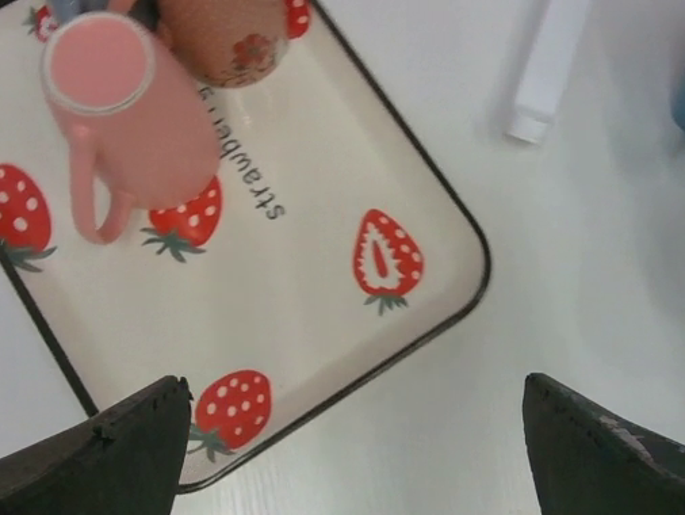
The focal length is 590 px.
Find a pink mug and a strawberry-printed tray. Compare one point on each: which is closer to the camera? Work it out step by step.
Pink mug: pixel (130, 114), depth: about 29.0 cm
Strawberry-printed tray: pixel (270, 287), depth: about 37.6 cm
Depths: 29.0 < 37.6
Answer: pink mug
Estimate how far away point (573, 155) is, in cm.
39.9
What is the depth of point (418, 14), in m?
0.41
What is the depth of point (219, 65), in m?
0.37
